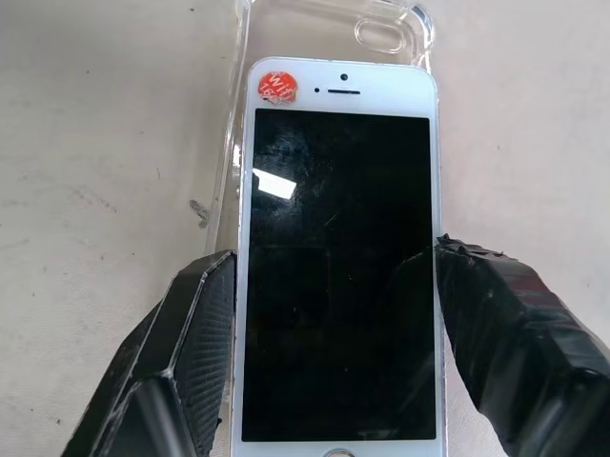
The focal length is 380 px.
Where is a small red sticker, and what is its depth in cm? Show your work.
Location: (278, 86)
Edge pixels: (258, 88), (296, 88)
Apparent span = 296 − 258 = 38 px
Real span ≈ 1.0 cm
Depth = focal length × real span ÷ apparent span = 380 × 1.0 ÷ 38 = 10.0 cm
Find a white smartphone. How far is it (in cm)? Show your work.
Location: (339, 373)
Edge pixels: (238, 257), (433, 257)
Apparent span = 433 − 238 = 195 px
Real span ≈ 5.0 cm
Depth = focal length × real span ÷ apparent span = 380 × 5.0 ÷ 195 = 9.7 cm
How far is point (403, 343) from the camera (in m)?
0.094
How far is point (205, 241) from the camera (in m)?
0.110
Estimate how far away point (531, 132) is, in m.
0.124
